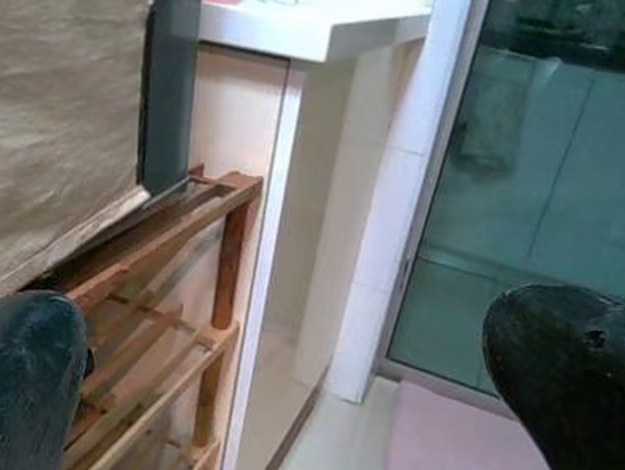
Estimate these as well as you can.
The surface at (262, 419) is more remote from the camera than the surface at (83, 168) by 53.5cm.
The surface at (416, 42) is more remote from the camera than the surface at (565, 432) by 97.2cm.
The surface at (358, 151) is more remote from the camera than the surface at (258, 211) by 24.0cm.
The camera sees the surface at (135, 119) at a depth of 43.2cm.
The actual distance between the surface at (83, 168) and the surface at (416, 42) is close to 78.4cm.
The actual distance between the surface at (258, 211) and the surface at (135, 119) is close to 28.0cm.
A straight line from the surface at (262, 419) to the surface at (358, 151) would be 40.9cm long.
